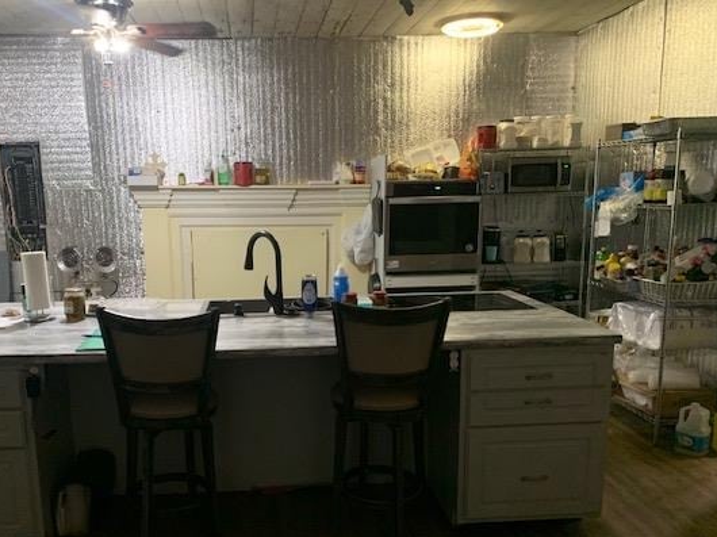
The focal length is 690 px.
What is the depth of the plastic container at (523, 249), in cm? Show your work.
Edges: (522, 231), (522, 263)
True span ≈ 22.2 cm
Span in pixels = 263 - 231 = 32 px
Depth = focal length × true span / span in pixels = 690 × 22.2 / 32 = 478.7 cm
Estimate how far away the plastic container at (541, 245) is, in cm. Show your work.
Edges: (541, 231), (541, 263)
True span ≈ 21.9 cm
Span in pixels = 263 - 231 = 32 px
Depth = focal length × true span / span in pixels = 690 × 21.9 / 32 = 472.2 cm
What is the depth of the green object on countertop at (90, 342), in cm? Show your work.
Edges: (76, 348), (104, 347)
True span ≈ 10.2 cm
Span in pixels = √((104 - 76)² + (348 - 347)²) = 28 px
Depth = focal length × true span / span in pixels = 690 × 10.2 / 28 = 251.4 cm
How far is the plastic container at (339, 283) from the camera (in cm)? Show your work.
Edges: (341, 265), (340, 302)
True span ≈ 15.8 cm
Span in pixels = √((341 - 340)² + (302 - 265)²) = 37 px
Depth = focal length × true span / span in pixels = 690 × 15.8 / 37 = 294.6 cm
